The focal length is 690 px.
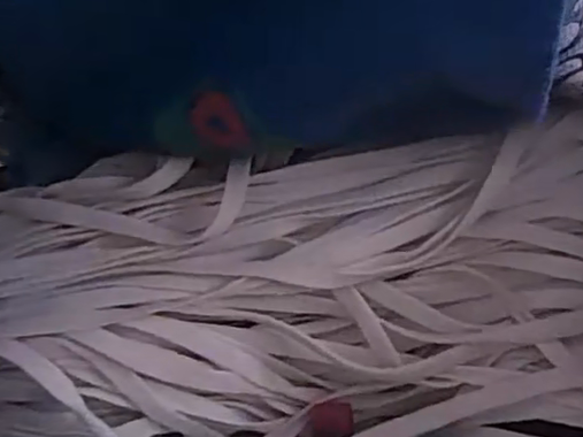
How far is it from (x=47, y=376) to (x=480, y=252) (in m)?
0.17

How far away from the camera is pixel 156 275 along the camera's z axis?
0.28 meters

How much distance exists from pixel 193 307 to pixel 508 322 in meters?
0.12

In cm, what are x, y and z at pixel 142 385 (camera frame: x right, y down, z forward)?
(-5.5, 6.2, 26.7)

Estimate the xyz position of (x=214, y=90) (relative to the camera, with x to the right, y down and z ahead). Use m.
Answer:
(-0.028, -0.047, 0.258)

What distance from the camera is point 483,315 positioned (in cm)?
27.1

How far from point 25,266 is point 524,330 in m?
0.20

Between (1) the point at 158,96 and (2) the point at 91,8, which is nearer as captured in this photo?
(2) the point at 91,8

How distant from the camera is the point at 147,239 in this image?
0.28 m

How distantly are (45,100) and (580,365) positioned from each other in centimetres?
24.4

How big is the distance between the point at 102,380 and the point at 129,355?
0.043ft

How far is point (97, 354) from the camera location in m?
0.27

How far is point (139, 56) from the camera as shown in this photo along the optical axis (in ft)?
0.87

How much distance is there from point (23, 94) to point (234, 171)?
0.10 m

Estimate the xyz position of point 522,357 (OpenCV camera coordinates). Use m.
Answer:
(0.090, 0.054, 0.258)

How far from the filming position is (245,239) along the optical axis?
0.932 feet

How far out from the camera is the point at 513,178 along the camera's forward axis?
271 mm

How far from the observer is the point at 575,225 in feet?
0.87

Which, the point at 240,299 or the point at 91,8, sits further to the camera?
the point at 240,299

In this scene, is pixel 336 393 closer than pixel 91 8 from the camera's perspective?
No

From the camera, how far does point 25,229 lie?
0.30 meters
